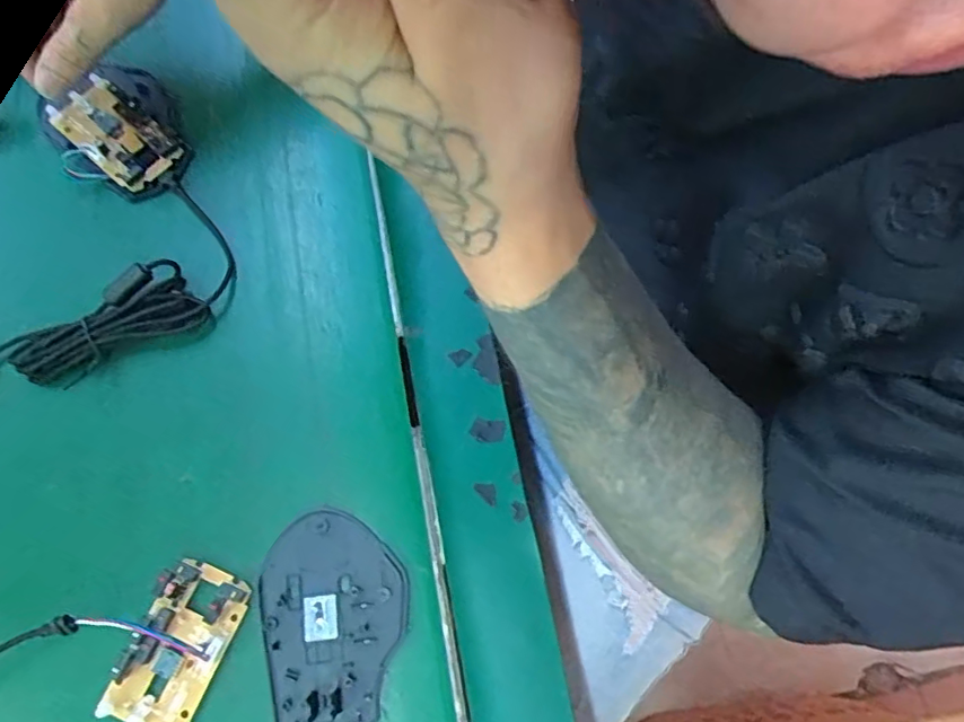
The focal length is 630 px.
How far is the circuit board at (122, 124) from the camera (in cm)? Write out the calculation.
Endpoints: (90, 72), (155, 196)
True size ≈ 8.6 cm
Apparent size = √((155 - 90)² + (196 - 72)²) = 140 px
Distance from the camera = focal length × true size / apparent size = 630 × 8.6 / 140 = 38.7 cm
